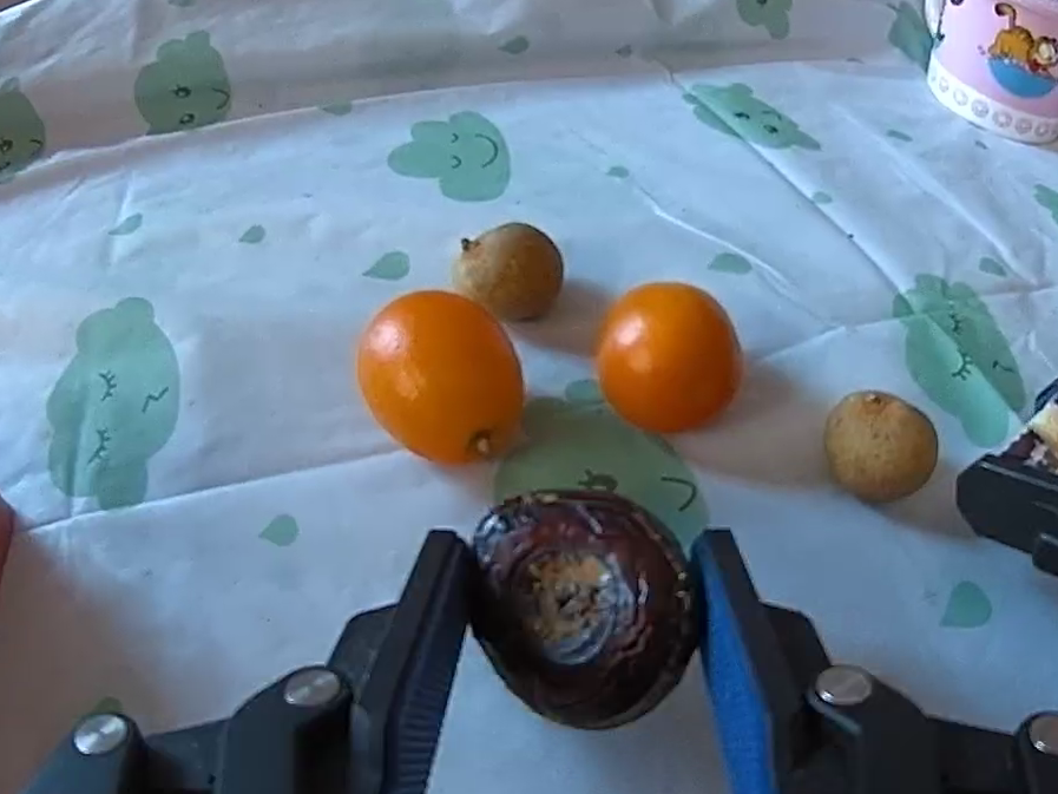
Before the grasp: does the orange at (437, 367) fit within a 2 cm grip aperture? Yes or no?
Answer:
no
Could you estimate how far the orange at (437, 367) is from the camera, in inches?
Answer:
In this image, the depth of the orange at (437, 367) is roughly 5.7 in.
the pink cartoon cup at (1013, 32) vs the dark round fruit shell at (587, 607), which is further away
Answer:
Seen from the camera, of the pink cartoon cup at (1013, 32) and the dark round fruit shell at (587, 607) the further one is the pink cartoon cup.
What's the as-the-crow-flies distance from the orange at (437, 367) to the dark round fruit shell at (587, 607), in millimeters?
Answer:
The segment joining the orange at (437, 367) and the dark round fruit shell at (587, 607) has a length of 61 mm.
